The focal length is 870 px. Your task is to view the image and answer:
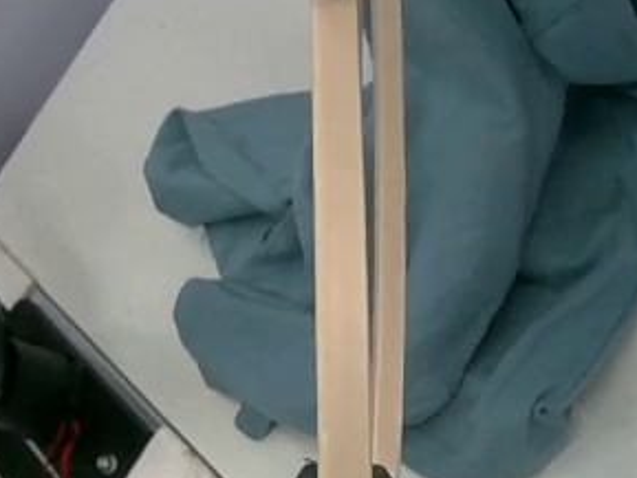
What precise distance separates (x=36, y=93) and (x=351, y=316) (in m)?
0.81

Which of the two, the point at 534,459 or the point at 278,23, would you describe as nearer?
the point at 534,459

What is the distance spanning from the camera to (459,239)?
404 mm

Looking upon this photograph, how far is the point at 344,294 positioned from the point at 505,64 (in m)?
0.32

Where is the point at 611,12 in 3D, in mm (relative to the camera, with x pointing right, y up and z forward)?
(132, 101, 399)

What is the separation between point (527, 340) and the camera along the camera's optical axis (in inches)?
16.78

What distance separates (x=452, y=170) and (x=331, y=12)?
298mm

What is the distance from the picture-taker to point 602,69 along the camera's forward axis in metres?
0.43

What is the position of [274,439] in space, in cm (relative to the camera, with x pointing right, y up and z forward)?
(-2.8, -12.6, 53.7)

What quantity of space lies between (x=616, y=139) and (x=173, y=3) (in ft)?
1.40

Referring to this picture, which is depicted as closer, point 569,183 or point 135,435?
point 569,183

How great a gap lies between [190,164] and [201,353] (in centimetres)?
13.0

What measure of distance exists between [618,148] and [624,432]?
0.504 ft

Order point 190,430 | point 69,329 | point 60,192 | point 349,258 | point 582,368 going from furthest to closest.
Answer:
1. point 60,192
2. point 69,329
3. point 190,430
4. point 582,368
5. point 349,258

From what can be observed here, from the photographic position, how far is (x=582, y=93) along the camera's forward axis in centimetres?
49.3

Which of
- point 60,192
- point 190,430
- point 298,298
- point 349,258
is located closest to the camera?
point 349,258

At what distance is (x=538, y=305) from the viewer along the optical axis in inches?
17.93

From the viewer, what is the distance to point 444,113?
0.42 m

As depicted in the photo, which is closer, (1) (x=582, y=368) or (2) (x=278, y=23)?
(1) (x=582, y=368)

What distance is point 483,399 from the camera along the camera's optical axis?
16.58 inches

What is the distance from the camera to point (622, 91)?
1.529ft

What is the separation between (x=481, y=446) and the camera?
0.42 m

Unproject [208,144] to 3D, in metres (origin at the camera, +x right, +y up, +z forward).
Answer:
(-0.069, 0.059, 0.567)
